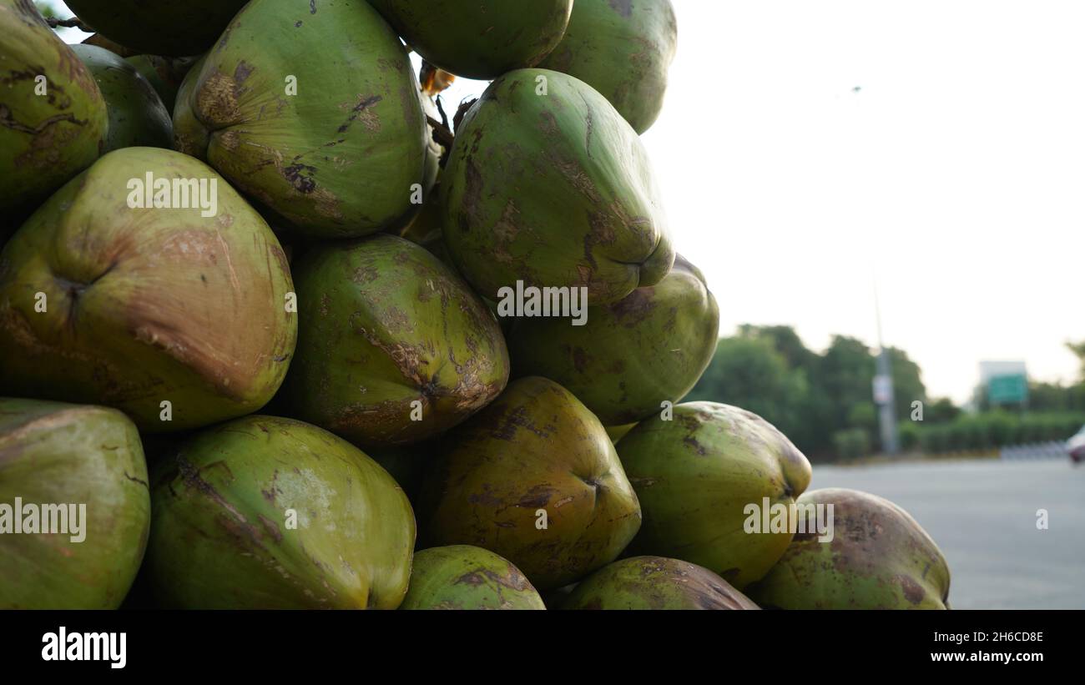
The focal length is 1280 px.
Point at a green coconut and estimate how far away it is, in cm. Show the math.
Position in the image: (277, 521)
Edge pixels: (155, 511), (413, 535)
Span in the image = sqrt((413 - 155)^2 + (535 - 511)^2) = 259 px
Actual span: about 20.0 cm
Distance = focal length * actual span / span in the image = 1280 * 20.0 / 259 = 98.8 cm
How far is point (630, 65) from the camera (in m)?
1.041
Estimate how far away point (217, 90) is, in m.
1.001
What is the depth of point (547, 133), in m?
1.008
